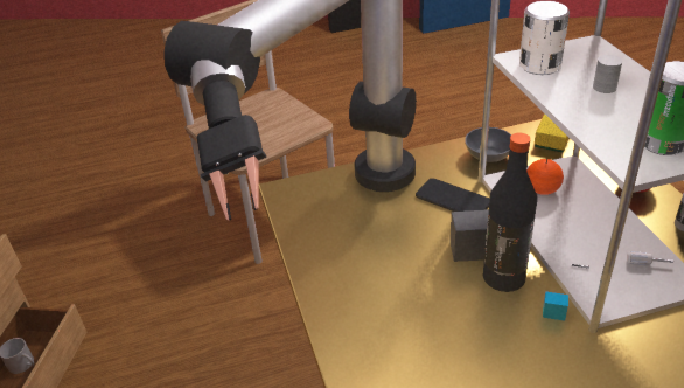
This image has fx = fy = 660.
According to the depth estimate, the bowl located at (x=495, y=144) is 4.9 feet from the camera.
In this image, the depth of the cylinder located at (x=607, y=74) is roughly 3.5 feet.
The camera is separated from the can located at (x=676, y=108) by 3.0 feet.
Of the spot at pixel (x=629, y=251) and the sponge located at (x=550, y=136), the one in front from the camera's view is the spot at pixel (x=629, y=251).
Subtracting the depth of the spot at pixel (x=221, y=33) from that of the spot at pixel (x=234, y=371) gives 4.0 feet.
